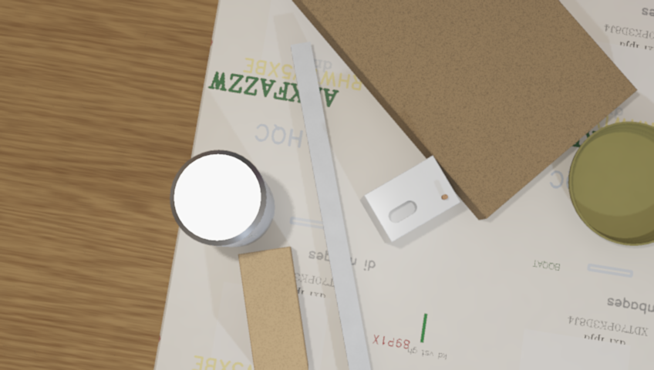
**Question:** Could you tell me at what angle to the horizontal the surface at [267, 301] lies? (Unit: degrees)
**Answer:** 0 deg

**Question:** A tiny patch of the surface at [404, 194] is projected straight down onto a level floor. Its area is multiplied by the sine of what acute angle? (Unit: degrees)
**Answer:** 90 deg

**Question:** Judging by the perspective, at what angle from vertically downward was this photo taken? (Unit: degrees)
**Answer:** 5 deg

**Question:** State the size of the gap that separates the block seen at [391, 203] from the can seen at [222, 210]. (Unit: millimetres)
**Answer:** 72 mm

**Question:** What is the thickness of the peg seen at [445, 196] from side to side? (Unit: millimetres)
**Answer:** 4 mm

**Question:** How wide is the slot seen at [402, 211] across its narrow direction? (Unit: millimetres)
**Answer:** 11 mm

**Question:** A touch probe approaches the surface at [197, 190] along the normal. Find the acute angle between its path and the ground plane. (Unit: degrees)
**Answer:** 90 deg

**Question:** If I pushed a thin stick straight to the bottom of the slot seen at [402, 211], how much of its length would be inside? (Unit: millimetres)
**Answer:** 13 mm

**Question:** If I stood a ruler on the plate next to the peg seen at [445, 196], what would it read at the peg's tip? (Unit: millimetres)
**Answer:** 7 mm

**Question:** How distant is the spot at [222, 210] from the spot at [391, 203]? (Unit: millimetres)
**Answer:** 140 mm

